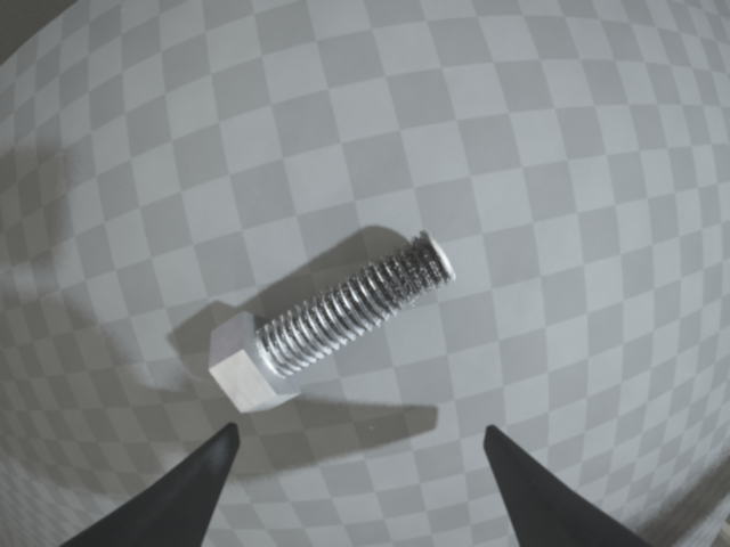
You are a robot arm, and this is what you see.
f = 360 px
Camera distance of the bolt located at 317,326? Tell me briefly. 0.087 m or so.
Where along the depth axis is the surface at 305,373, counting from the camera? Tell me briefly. That's 0.109 m.
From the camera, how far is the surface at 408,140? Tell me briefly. 0.097 m or so.
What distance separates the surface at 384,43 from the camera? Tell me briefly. 0.092 m from the camera.
